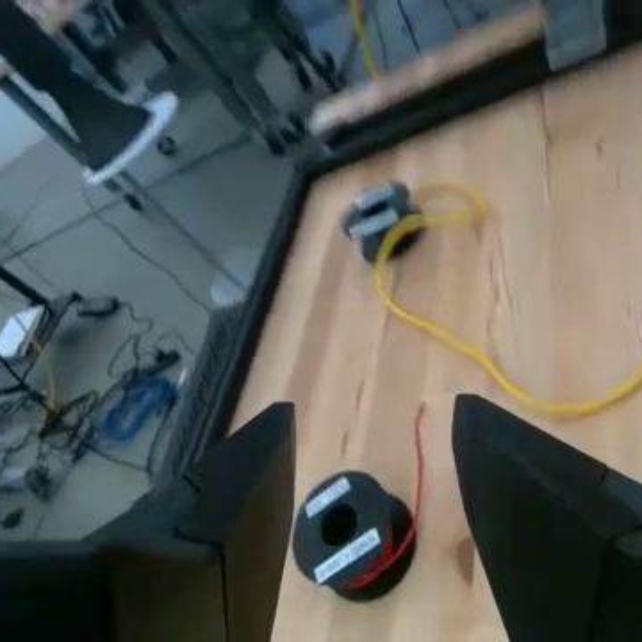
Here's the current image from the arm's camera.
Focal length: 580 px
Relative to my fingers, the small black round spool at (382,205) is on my right.
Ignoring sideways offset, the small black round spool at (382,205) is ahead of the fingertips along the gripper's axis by 42 centimetres.
